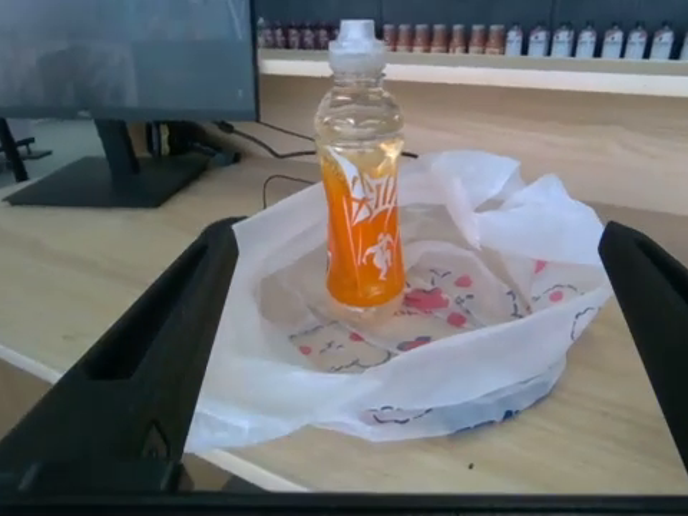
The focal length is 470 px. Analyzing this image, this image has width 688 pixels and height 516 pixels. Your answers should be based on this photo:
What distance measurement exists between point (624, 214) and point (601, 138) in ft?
0.32

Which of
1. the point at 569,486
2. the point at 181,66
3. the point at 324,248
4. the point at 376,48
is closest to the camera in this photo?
the point at 569,486

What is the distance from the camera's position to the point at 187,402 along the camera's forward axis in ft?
0.30

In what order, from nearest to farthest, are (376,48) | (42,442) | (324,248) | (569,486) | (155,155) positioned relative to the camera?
(42,442) < (569,486) < (376,48) < (324,248) < (155,155)

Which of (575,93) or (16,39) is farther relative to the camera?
(16,39)

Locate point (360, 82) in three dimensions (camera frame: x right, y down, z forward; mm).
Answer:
(12, -119, 317)

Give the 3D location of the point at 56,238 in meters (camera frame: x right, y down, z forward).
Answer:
(-0.340, -0.023, 0.590)

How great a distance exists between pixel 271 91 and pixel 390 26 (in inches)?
59.88

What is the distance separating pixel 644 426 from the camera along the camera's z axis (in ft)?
0.92

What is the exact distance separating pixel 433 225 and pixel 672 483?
10.83 inches

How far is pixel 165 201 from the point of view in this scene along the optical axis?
2.150ft

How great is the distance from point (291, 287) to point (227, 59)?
1.107 ft

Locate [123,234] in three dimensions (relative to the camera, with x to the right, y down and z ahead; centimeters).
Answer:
(-25.9, -2.8, 58.2)

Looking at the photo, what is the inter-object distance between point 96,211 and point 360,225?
445mm

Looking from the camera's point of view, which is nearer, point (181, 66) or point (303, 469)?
point (303, 469)

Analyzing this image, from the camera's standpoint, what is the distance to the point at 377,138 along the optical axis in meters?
0.32

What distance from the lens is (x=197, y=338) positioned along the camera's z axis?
0.10m

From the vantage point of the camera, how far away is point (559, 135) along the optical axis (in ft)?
1.86

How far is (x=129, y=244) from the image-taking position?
56.0 cm

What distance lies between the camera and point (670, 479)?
249 mm

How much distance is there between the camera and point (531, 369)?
297 millimetres

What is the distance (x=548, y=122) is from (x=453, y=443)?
444 mm
